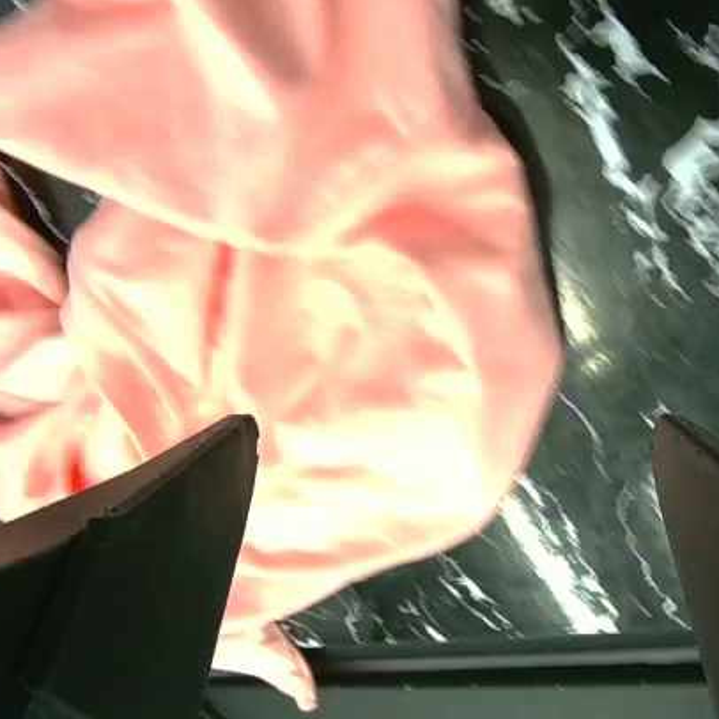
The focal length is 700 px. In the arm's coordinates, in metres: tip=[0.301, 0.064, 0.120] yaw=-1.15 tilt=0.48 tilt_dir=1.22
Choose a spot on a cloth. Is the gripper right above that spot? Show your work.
Cloth: at (305, 255)
Where the gripper would land: (564, 245)
Error right in the picture: about -0.084 m
Error up in the picture: about -0.004 m
Picture right, in the arm's axes = (cos(yaw), sin(yaw)) = (cos(-1.15), sin(-1.15)) = (0.408, -0.913)
Picture up, in the arm's axes = (-sin(yaw), cos(yaw)) = (0.913, 0.408)
Move = error right * picture right + error up * picture up = -0.084 * (0.408, -0.913) + (-0.004) * (0.913, 0.408) = (-0.038, 0.075) m
New position = tip + move = (0.301, 0.064) + (-0.038, 0.075) = (0.263, 0.139) m
Distance to move = sqrt((-0.038)^2 + 0.075^2) = 0.084 m
Lined up (within 0.02 m)? 0.084 >= 0.02, so no
